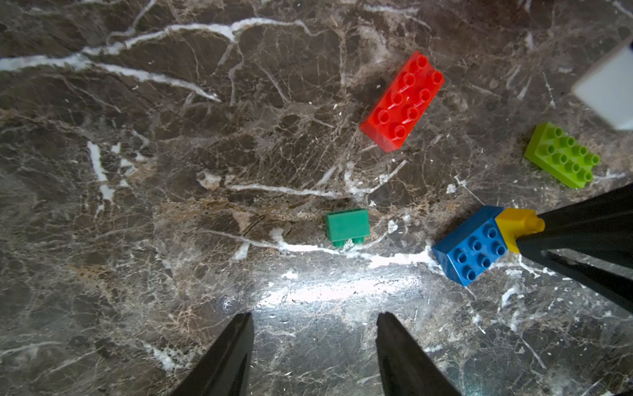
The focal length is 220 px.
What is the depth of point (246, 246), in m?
0.17
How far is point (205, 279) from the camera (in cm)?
16.7
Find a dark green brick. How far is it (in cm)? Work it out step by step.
Position in the image: (345, 224)
Edges: (325, 231), (369, 225)
Apparent size = sqrt((369 - 325)**2 + (231 - 225)**2) = 44 px
Real size ~ 3.4 cm
Distance from the camera = focal length * real size / apparent size = 220 * 3.4 / 44 = 17.0 cm
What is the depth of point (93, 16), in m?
0.15
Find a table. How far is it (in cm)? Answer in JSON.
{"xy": [137, 171], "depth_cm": 15.6}
